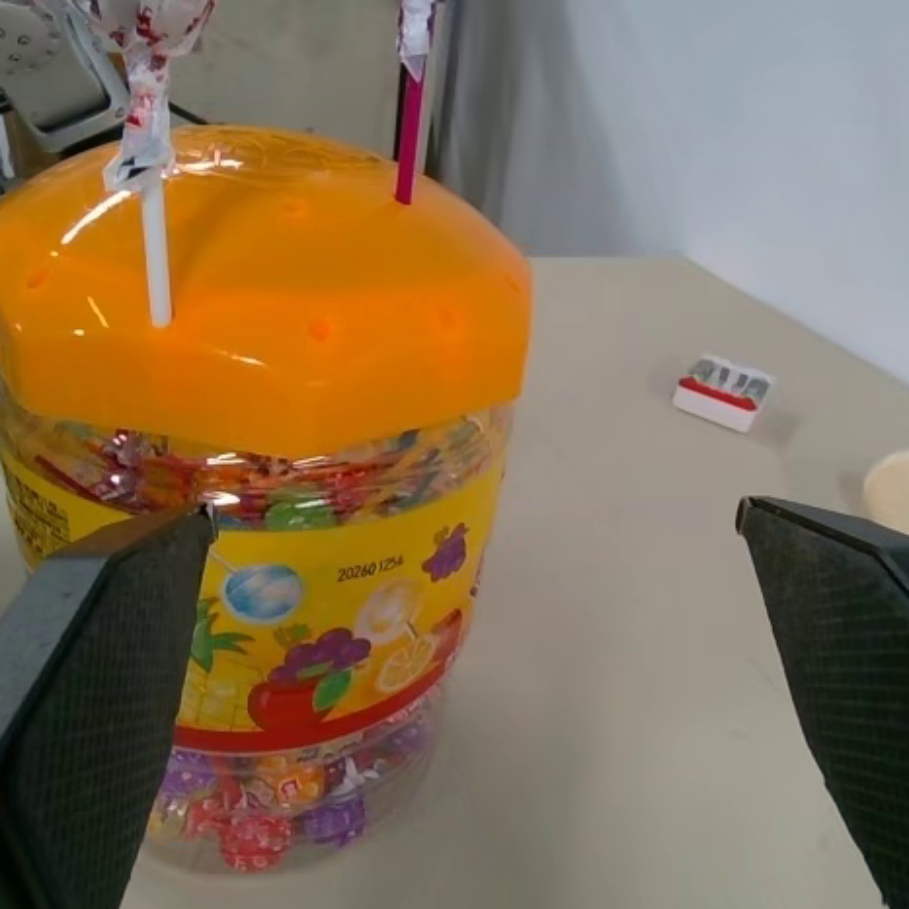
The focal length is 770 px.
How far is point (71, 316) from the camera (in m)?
0.144
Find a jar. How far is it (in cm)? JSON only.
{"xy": [266, 588], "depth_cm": 17.2}
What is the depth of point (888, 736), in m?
0.071
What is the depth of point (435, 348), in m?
0.159
